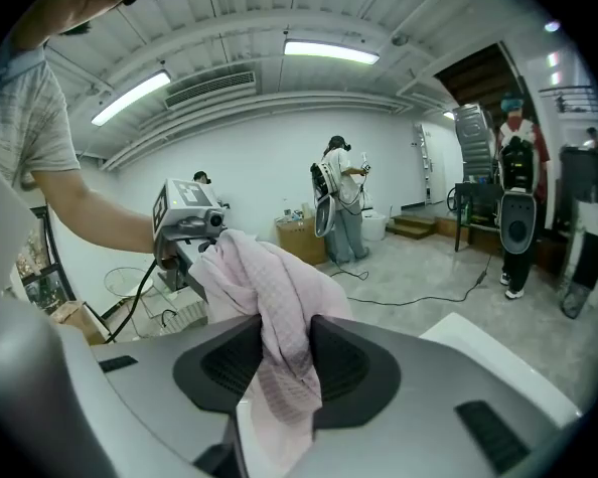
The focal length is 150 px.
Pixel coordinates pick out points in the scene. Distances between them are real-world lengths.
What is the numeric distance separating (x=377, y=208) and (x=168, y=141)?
4.14 meters

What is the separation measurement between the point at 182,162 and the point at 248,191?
51.82 inches

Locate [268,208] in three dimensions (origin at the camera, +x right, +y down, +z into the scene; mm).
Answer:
(-528, -523, 2542)

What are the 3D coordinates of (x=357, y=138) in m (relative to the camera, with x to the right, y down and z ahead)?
(1.163, -1.946, 2.543)

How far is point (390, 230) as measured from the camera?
8.696 feet

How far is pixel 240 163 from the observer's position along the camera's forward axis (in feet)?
7.44

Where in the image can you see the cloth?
(271,291)

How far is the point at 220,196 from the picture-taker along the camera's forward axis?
2.33 meters

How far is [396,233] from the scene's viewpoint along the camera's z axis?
2537mm

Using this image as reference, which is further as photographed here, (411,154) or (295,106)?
(411,154)

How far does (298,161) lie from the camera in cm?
245.5

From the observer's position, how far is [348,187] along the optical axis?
161.1 centimetres

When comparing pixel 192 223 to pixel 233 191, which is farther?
pixel 233 191

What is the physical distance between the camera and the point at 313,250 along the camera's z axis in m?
1.98

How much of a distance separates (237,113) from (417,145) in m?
3.97

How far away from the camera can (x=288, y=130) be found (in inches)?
90.42

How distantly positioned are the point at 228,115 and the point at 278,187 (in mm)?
1572
